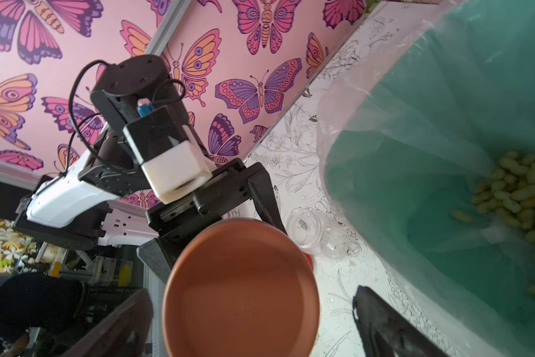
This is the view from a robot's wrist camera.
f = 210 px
Do I correct left or right to get aligned with the teal bin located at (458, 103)? Use a full sentence.
The side of the gripper that the teal bin is on is the right.
How far must the end effector move forward until its tips are level with the teal bin? (Unit: centimetres) No need to be exact. Use a full sentence.
The along-axis distance from the fingertips to the teal bin works out to 18 cm.
Break down the path from the hand to the brown lid into its three gripper-frame parts. (Unit: centimetres) No need to be exact. Use a full sentence.
Your fingertips get to the brown lid if you move the hand 1 cm left, 1 cm down and 1 cm forward.
